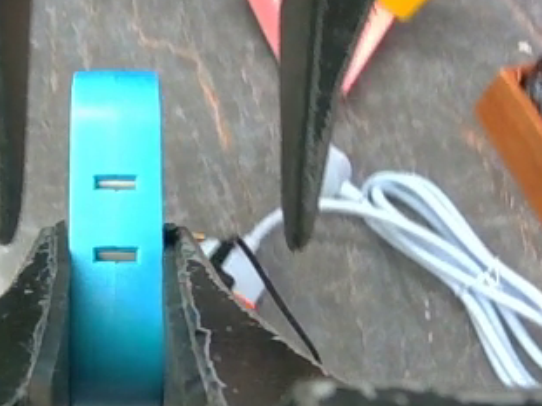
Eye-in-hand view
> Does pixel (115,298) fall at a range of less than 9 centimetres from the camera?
no
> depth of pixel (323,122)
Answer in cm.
17.9
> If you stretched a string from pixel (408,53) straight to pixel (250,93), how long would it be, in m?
0.123
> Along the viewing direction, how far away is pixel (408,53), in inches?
22.4
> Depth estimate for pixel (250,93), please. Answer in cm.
53.2
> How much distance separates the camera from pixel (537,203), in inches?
20.3
